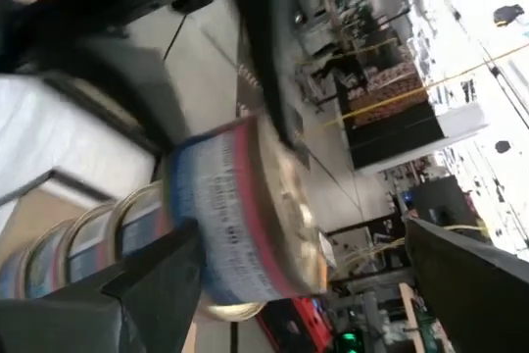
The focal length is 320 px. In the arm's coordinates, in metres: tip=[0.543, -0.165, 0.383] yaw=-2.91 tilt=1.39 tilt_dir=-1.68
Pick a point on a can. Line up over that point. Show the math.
Can: at (232, 185)
Going straight down, the gripper lands at: (287, 241)
Offset right in the picture ≈ -0.023 m
Offset up in the picture ≈ 0.013 m
Picture right, in the arm's axes = (cos(yaw), sin(yaw)) = (cos(-2.91), sin(-2.91)) = (-0.973, -0.230)
Picture up, in the arm's axes = (-sin(yaw), cos(yaw)) = (0.230, -0.973)
Move = offset right × picture right + offset up × picture up = -0.023 × (-0.973, -0.230) + 0.013 × (0.230, -0.973) = (0.025, -0.007) m
Goal = tip + move = (0.543, -0.165) + (0.025, -0.007) = (0.568, -0.172) m
Length of the move = √(0.025² + (-0.007)²) = 0.026 m
Lined up before moving (within 0.02 m)? 0.026 ≥ 0.02, so no
